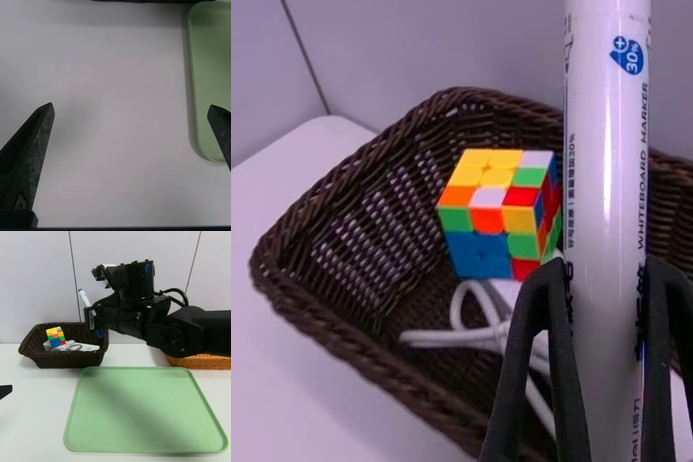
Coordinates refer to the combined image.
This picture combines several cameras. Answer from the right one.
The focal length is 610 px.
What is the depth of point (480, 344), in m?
0.34
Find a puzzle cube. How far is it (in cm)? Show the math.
Location: (500, 212)
Edges: (498, 148), (498, 279)
Span in pixels = 279 - 148 = 131 px
Physical span ≈ 7.7 cm
Depth = focal length * physical span / span in pixels = 610 * 7.7 / 131 = 35.9 cm
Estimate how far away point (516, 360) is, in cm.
9.7
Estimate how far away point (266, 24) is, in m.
0.52
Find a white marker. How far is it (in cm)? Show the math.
Location: (606, 228)
Edges: (571, 270), (641, 271)
Span in pixels = sqrt((641 - 571)^2 + (271 - 270)^2) = 70 px
Physical span ≈ 1.4 cm
Depth = focal length * physical span / span in pixels = 610 * 1.4 / 70 = 12.2 cm
